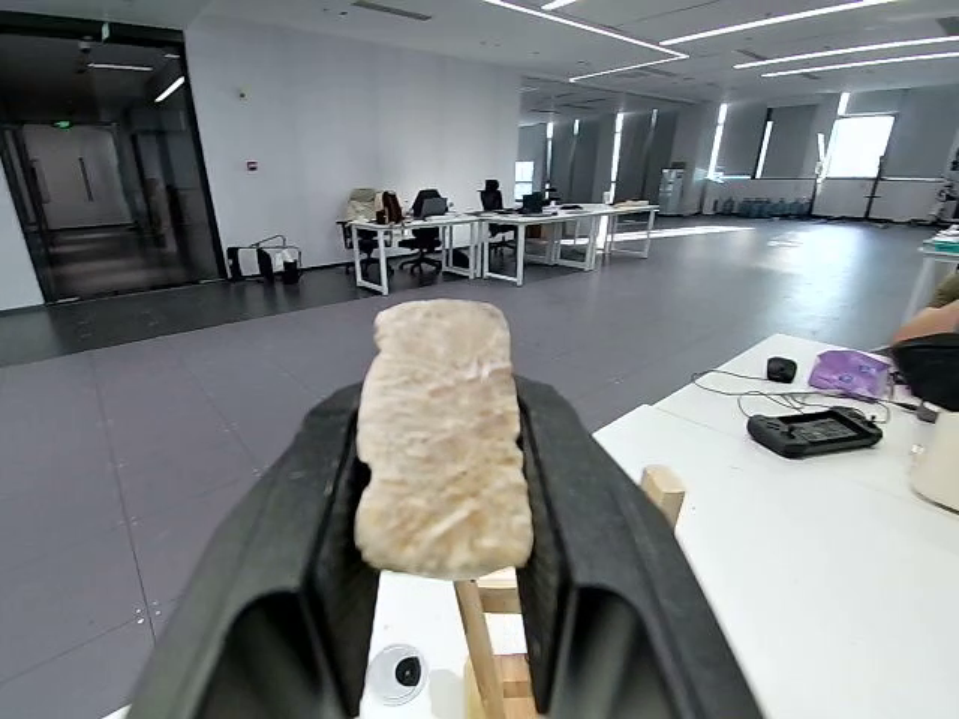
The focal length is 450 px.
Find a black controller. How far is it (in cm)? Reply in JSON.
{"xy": [841, 427], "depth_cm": 80.0}
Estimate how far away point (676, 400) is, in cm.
95.9
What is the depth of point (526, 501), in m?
0.063
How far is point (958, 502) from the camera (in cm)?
62.4
